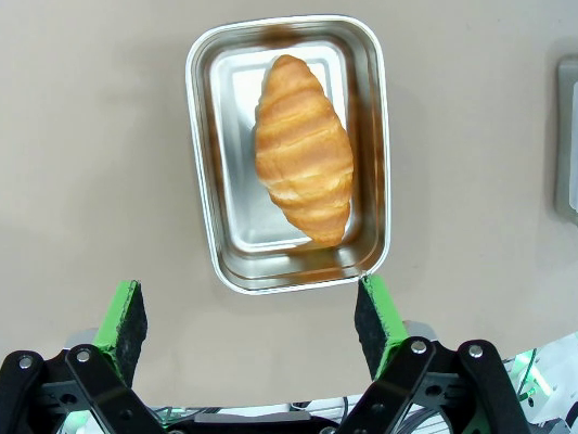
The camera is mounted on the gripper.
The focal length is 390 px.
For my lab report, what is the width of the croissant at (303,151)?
0.068 m
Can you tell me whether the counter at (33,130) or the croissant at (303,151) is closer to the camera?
The croissant
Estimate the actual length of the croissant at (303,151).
0.126 m
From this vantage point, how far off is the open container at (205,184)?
0.261 m
